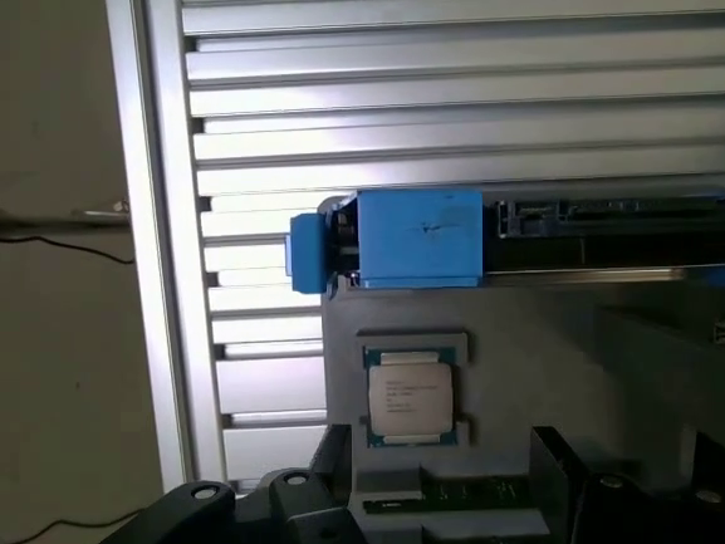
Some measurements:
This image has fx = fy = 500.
> From the camera, how far is the small square silver-topped cpu in centimeters?
25.1 centimeters
> Let's figure out how wide the small square silver-topped cpu is. Report lengths in centimeters.
4.2 centimeters
